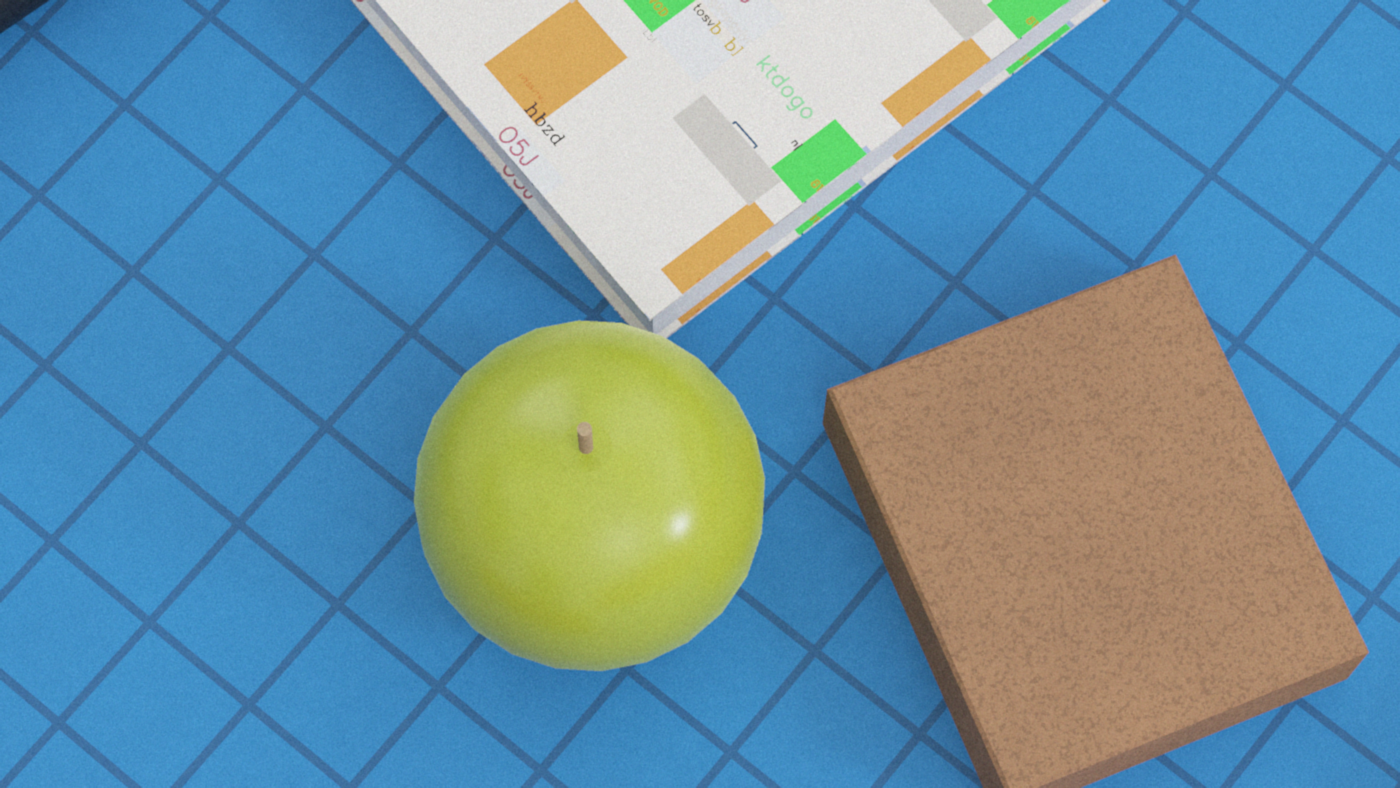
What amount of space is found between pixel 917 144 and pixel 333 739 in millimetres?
161

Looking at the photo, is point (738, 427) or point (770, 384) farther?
point (770, 384)

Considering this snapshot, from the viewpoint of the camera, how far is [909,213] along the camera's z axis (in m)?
0.64

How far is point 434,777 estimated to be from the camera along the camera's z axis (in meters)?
0.60

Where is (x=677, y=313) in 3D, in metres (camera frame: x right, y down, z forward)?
(-0.004, -0.015, 0.625)

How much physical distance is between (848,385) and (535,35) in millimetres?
93

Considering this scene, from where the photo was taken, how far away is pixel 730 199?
2.028 ft

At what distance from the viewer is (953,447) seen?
1.962 feet

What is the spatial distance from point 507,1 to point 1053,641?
162mm

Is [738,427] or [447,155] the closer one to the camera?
[738,427]

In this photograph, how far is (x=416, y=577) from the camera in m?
0.61

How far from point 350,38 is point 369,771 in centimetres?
14.7

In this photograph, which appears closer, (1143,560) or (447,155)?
(1143,560)

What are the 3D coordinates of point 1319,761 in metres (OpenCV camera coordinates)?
(0.114, 0.067, 0.603)

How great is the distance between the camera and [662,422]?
0.56m

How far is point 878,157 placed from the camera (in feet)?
2.08

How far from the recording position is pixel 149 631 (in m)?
0.61
